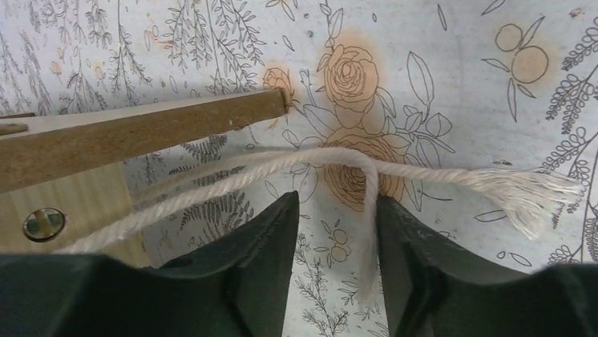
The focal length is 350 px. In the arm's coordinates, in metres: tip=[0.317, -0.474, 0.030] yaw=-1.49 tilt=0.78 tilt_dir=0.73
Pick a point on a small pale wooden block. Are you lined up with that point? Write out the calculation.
Small pale wooden block: at (88, 193)
Where the gripper would land if lowered vertically: (352, 194)
Offset right in the picture: about -0.047 m
Offset up in the picture: about 0.019 m
Picture right, in the arm's axes = (cos(yaw), sin(yaw)) = (cos(-1.49), sin(-1.49)) = (0.081, -0.997)
Picture up, in the arm's axes = (-sin(yaw), cos(yaw)) = (0.997, 0.081)
Move = offset right * picture right + offset up * picture up = -0.047 * (0.081, -0.997) + 0.019 * (0.997, 0.081) = (0.015, 0.048) m
Target = tip + move = (0.317, -0.474) + (0.015, 0.048) = (0.332, -0.426) m
Distance to move = sqrt(0.015^2 + 0.048^2) = 0.050 m
Lined up (within 0.02 m)? 0.050 >= 0.02, so no
